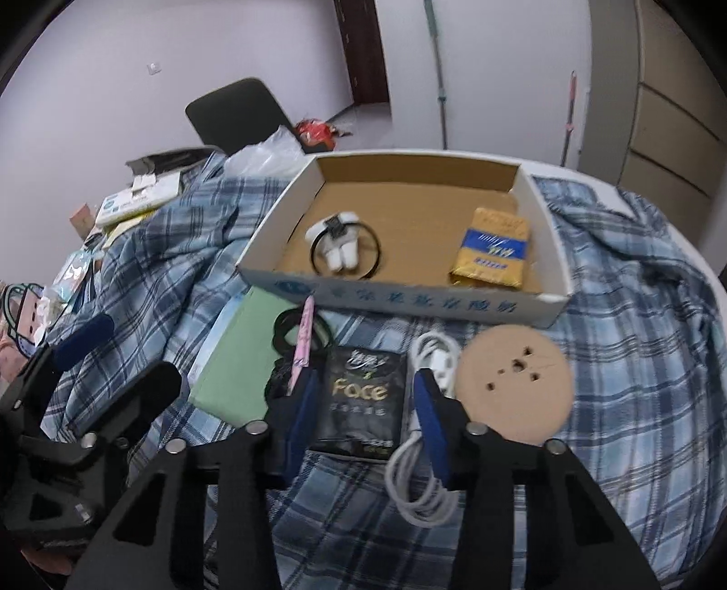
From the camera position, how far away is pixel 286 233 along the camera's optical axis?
0.26m

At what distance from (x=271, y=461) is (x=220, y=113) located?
1.03 meters

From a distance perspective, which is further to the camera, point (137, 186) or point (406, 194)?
point (137, 186)

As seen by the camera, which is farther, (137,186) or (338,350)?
(137,186)

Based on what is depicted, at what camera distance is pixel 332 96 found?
278.5cm

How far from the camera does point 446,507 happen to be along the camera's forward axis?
101 millimetres

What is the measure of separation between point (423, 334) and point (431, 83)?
1.27 m

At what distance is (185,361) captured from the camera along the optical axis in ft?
0.66

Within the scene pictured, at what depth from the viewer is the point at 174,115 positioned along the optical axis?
3.682 feet

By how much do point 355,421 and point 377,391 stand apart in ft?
0.07

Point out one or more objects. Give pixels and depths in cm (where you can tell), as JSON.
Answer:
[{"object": "green pouch", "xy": [236, 363], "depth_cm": 15.6}, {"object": "pink hair clip", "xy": [302, 345], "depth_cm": 16.6}, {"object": "shallow cardboard box", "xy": [552, 236], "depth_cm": 17.3}, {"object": "tan round puff", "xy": [513, 386], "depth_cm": 13.8}, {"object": "white cable", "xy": [418, 481]}, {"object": "blue plaid shirt", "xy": [636, 318]}]

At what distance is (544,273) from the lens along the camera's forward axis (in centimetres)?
18.1

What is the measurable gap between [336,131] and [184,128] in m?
1.64

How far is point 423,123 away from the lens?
1.10 metres

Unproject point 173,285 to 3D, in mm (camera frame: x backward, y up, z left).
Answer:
(-231, 18, 187)

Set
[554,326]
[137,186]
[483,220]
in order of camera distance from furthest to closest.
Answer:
[137,186], [483,220], [554,326]

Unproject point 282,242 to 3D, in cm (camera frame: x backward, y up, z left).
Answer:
(-25.2, 5.7, 7.5)

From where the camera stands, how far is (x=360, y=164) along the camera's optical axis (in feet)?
0.95
